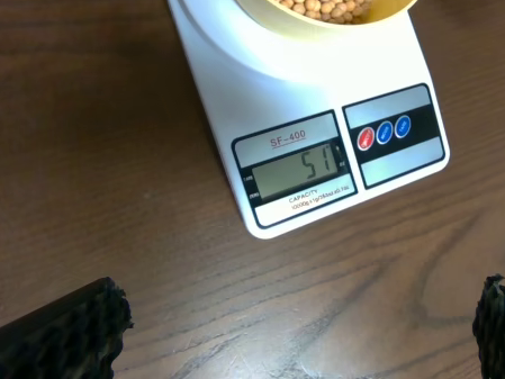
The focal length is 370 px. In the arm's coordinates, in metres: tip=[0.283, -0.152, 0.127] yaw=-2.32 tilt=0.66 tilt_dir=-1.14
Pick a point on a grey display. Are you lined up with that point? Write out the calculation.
Grey display: pixel (305, 167)
Going straight down, the gripper lands at: (237, 263)
Error right in the image ≈ 0.036 m
Error up in the image ≈ 0.058 m
Image right, in the arm's axes = (cos(yaw), sin(yaw)) = (cos(-2.32), sin(-2.32)) = (-0.681, -0.732)
Image up, in the arm's axes = (-sin(yaw), cos(yaw)) = (0.732, -0.681)
Move = error right × image right + error up × image up = 0.036 × (-0.681, -0.732) + 0.058 × (0.732, -0.681) = (0.018, -0.066) m
New position = tip + move = (0.283, -0.152) + (0.018, -0.066) = (0.301, -0.218) m
Distance to move = √(0.018² + (-0.066)²) = 0.068 m
Lined up (within 0.02 m)? 0.068 ≥ 0.02, so no
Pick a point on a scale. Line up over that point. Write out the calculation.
Scale: pixel (322, 107)
Going straight down, the gripper lands at: (237, 263)
Error right in the image ≈ 0.044 m
Error up in the image ≈ 0.095 m
Image right, in the arm's axes = (cos(yaw), sin(yaw)) = (cos(-2.32), sin(-2.32)) = (-0.681, -0.732)
Image up, in the arm's axes = (-sin(yaw), cos(yaw)) = (0.732, -0.681)
Move = error right × image right + error up × image up = 0.044 × (-0.681, -0.732) + 0.095 × (0.732, -0.681) = (0.040, -0.097) m
New position = tip + move = (0.283, -0.152) + (0.040, -0.097) = (0.323, -0.249) m
Distance to move = √(0.040² + (-0.097)²) = 0.105 m
Already lined up (within 0.02 m)? 0.105 ≥ 0.02, so no
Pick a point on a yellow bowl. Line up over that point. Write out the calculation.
Yellow bowl: pixel (262, 7)
Going straight down, the gripper lands at: (237, 263)
Error right in the image ≈ -0.003 m
Error up in the image ≈ 0.121 m
Image right, in the arm's axes = (cos(yaw), sin(yaw)) = (cos(-2.32), sin(-2.32)) = (-0.681, -0.732)
Image up, in the arm's axes = (-sin(yaw), cos(yaw)) = (0.732, -0.681)
Move = error right × image right + error up × image up = -0.003 × (-0.681, -0.732) + 0.121 × (0.732, -0.681) = (0.091, -0.080) m
New position = tip + move = (0.283, -0.152) + (0.091, -0.080) = (0.374, -0.232) m
Distance to move = √(0.091² + (-0.080)²) = 0.121 m
Already lined up (within 0.02 m)? 0.121 ≥ 0.02, so no
